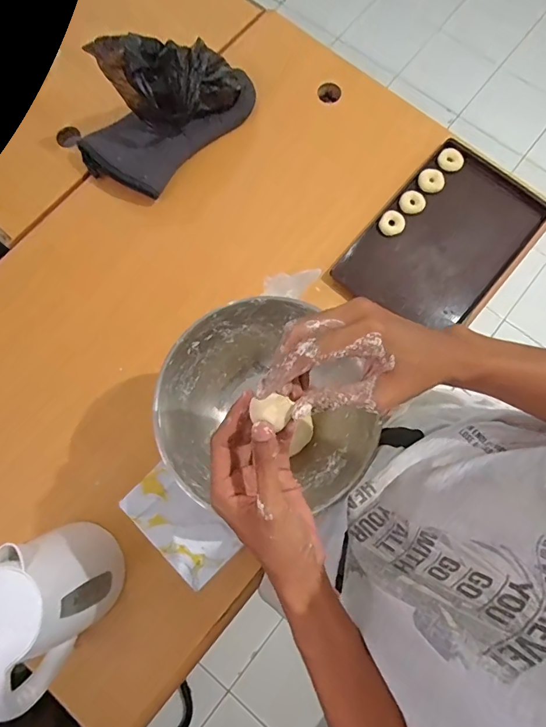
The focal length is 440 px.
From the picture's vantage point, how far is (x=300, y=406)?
0.332 metres

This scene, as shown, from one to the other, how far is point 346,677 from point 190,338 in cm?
37.8

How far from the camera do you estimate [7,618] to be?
49.9 cm

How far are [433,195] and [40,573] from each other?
2.813ft

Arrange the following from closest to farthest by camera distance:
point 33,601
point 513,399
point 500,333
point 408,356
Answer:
point 408,356 → point 513,399 → point 33,601 → point 500,333

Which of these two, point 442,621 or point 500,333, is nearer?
point 442,621

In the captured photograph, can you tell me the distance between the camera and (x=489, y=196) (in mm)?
814

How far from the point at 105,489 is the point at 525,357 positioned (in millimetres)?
786

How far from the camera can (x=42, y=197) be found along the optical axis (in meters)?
0.854

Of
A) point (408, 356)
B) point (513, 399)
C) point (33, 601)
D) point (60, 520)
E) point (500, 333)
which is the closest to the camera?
point (408, 356)

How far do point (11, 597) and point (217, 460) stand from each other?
35.6cm

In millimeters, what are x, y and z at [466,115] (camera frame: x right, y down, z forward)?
(729, -935, 1642)

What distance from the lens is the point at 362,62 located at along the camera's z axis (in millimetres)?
1696

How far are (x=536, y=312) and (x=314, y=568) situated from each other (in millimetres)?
1529

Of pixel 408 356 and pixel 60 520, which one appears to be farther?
pixel 60 520

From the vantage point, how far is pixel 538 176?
162.6 centimetres

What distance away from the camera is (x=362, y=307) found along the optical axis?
0.318 metres

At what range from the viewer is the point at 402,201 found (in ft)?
2.691

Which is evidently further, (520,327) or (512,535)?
(520,327)

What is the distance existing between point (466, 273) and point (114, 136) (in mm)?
704

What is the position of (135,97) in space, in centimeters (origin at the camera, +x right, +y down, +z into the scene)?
(-22.7, -44.1, 72.2)

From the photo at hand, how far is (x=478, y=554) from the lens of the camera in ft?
0.997

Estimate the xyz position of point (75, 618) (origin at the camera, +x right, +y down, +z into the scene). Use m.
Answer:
(-0.251, 0.326, 0.556)
